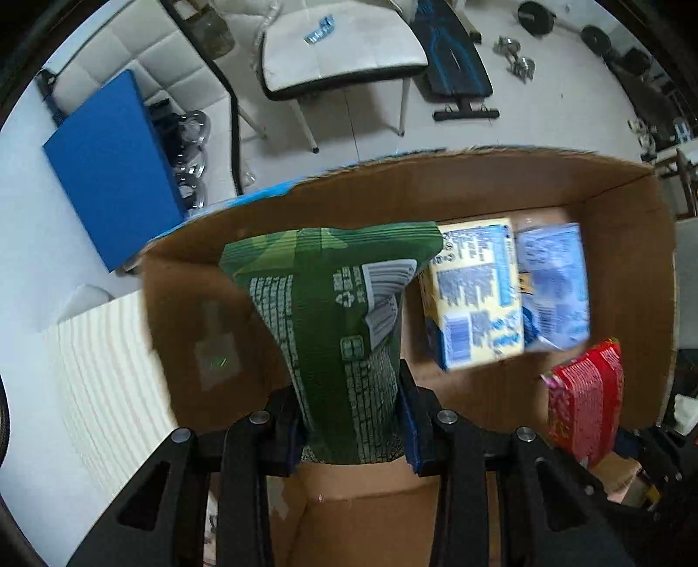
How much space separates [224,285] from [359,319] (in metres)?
0.137

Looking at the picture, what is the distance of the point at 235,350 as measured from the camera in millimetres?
175

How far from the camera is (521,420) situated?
195 millimetres

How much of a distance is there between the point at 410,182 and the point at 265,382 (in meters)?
0.180

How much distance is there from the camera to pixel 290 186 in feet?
0.307

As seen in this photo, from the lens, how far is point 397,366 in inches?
3.62

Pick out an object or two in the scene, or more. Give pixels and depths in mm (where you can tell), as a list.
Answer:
- red bag (585, 401)
- blue board (109, 166)
- open cardboard box (436, 192): 123 mm
- weight bench (457, 65)
- white chair (345, 47)
- green snack bag (340, 323): 74 mm

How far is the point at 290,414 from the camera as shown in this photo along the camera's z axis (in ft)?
0.273

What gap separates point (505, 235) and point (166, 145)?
705mm

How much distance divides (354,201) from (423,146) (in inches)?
36.52

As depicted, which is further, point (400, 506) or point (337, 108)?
point (337, 108)

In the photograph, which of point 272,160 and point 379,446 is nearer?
point 379,446

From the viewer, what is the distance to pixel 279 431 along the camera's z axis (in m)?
0.076

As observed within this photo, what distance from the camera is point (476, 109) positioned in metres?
0.796

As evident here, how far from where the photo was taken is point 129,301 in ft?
0.743

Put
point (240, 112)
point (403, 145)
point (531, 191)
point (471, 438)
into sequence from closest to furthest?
1. point (471, 438)
2. point (531, 191)
3. point (240, 112)
4. point (403, 145)

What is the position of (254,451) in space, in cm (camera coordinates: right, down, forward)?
(-2.7, 4.3, 6.3)

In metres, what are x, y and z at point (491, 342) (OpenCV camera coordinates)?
(0.089, 0.028, 0.151)
